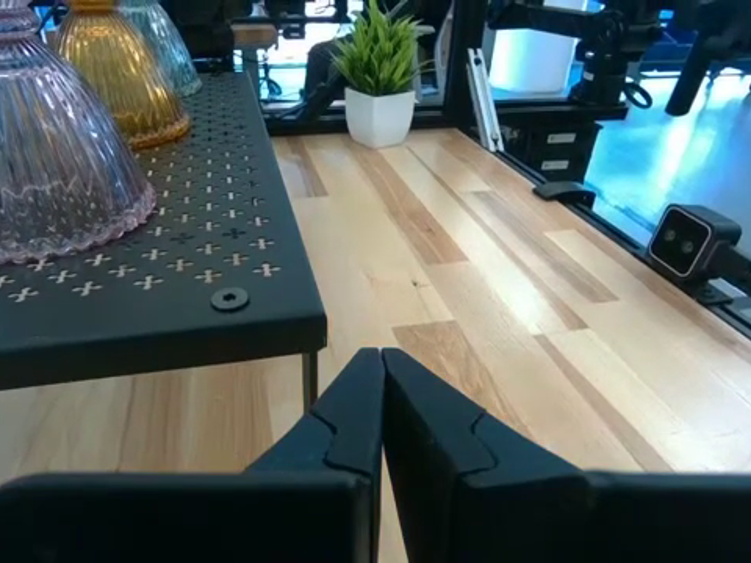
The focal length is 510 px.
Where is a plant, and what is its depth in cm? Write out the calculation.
Pixel: (376, 53)
Edges: (349, 36), (417, 71)
Size in the image = sqrt((417 - 349)^2 + (71 - 36)^2) = 76 px
Physical size: about 10.3 cm
Depth = focal length * physical size / size in the image = 510 * 10.3 / 76 = 69.1 cm
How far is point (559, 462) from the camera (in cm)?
6.1
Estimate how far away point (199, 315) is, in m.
0.154
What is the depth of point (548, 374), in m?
0.339
